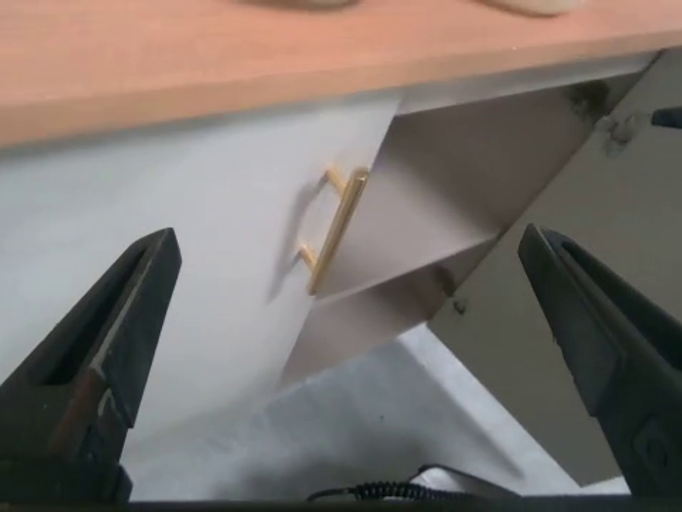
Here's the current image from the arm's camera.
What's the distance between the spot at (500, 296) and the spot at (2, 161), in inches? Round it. I get 30in.
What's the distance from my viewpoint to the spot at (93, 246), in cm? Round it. The camera is 22cm from the spot at (93, 246).
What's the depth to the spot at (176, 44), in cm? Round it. I'd say 16cm.
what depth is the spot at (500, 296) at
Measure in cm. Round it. Roughly 79cm.
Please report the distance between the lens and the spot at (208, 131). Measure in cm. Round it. 20cm from the camera.
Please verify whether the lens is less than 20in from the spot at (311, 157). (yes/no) Yes.
